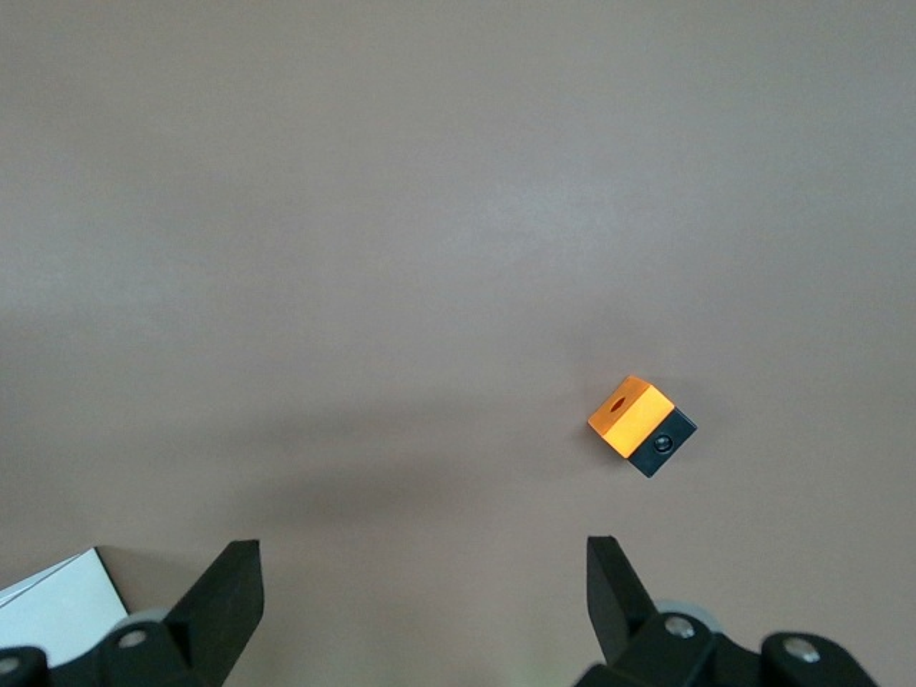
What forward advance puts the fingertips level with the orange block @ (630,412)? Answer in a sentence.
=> It's 37.5 centimetres.
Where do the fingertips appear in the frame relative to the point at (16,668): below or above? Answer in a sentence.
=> In the frame, the fingertips are above the point at (16,668).
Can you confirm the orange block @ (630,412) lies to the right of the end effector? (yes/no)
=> yes
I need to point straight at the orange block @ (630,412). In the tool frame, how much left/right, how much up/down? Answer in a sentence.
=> It's 18.0 centimetres right and 5.0 centimetres down.
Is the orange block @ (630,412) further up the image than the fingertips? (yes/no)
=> Yes.
